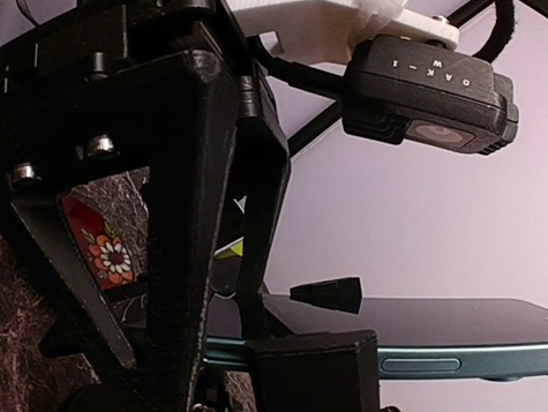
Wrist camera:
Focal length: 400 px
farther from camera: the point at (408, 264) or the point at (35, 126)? The point at (408, 264)
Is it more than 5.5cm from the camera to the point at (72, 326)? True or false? True
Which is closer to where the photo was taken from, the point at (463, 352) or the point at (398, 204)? The point at (463, 352)
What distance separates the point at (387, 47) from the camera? 9.7cm
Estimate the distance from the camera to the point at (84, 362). 33.8cm
